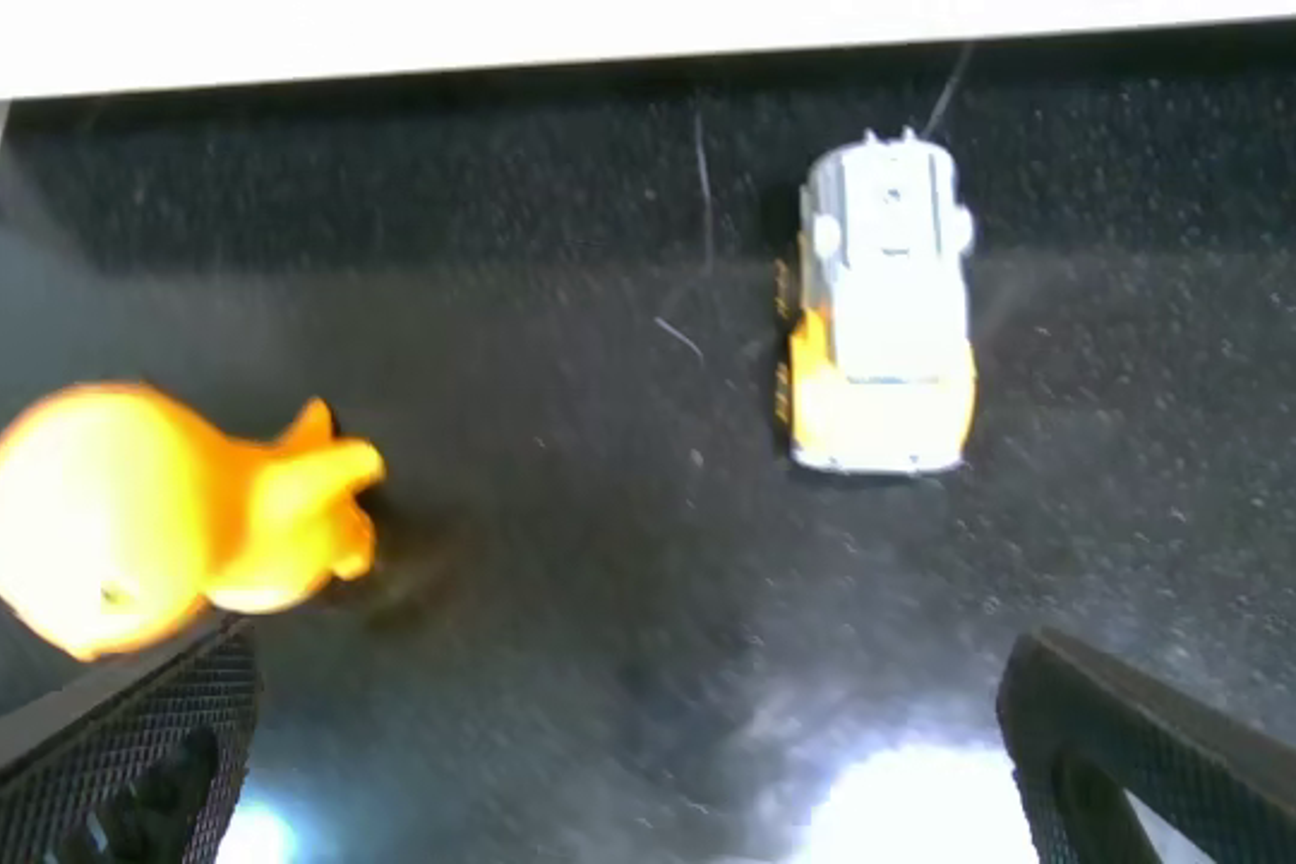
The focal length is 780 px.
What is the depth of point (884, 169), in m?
0.25
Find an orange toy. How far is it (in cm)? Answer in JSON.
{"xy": [147, 514], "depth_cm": 20.8}
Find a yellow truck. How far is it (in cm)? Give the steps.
Position in the image: (882, 315)
Edges: (877, 138), (877, 474)
Size in the image = 474 - 138 = 336 px
Physical size ≈ 11.2 cm
Distance from the camera = focal length × physical size / size in the image = 780 × 11.2 / 336 = 26.0 cm
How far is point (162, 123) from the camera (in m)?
0.40
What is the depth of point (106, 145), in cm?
39.9
